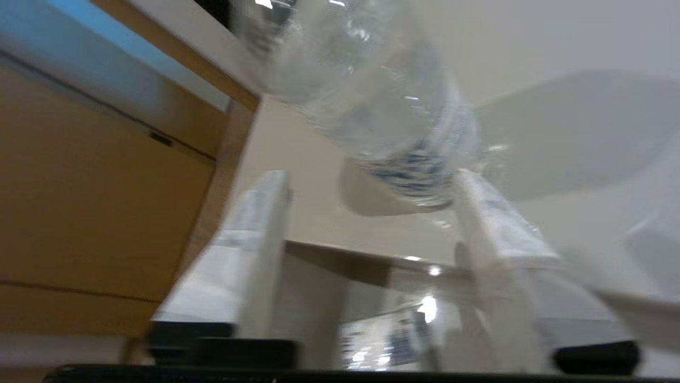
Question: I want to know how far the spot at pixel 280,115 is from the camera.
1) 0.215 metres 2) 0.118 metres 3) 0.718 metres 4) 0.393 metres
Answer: 4

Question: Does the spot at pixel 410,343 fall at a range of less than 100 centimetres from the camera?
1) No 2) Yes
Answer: 2

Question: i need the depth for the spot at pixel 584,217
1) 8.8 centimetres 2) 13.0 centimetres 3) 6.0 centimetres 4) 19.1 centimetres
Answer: 4

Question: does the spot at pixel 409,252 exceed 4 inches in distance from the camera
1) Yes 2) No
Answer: 1

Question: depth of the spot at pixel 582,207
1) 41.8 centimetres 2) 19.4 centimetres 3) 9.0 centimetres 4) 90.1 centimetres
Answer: 2

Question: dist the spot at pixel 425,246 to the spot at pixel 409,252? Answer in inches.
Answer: 0.5 inches

